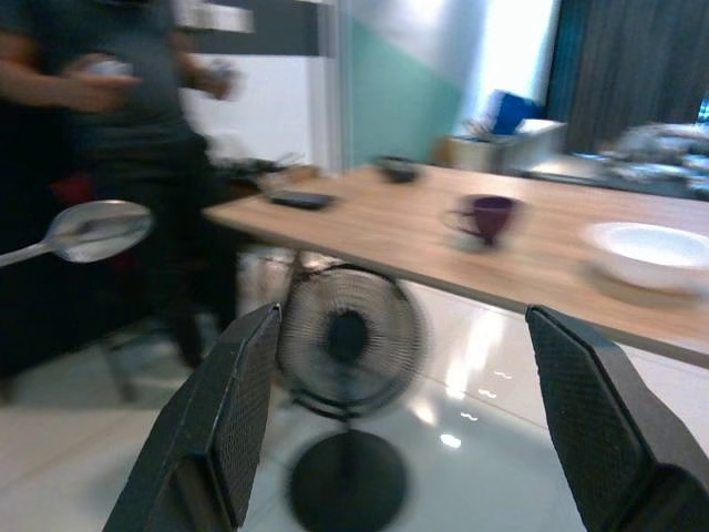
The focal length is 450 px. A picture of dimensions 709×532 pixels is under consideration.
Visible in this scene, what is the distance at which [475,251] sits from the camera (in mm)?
691

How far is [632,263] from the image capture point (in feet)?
1.842

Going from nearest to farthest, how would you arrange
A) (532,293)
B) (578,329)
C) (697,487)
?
1. (697,487)
2. (578,329)
3. (532,293)

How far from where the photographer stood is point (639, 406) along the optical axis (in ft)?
0.235

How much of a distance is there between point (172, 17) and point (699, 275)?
129.7cm

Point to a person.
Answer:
(143, 78)

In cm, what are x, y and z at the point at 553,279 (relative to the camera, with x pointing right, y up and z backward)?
(26.1, -2.6, -58.3)

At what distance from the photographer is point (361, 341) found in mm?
948

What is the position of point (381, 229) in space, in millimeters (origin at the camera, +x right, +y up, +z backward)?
(49, 53, -790)

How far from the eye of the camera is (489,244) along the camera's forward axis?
28.20 inches

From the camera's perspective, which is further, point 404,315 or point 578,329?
point 404,315

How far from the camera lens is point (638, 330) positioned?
0.472 meters

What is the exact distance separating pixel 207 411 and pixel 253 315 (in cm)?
3.5

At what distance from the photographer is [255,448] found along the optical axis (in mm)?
91

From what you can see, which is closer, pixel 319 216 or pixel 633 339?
pixel 633 339

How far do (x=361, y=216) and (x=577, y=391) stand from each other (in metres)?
0.770

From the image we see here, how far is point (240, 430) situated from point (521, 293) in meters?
0.524

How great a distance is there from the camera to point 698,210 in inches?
34.70
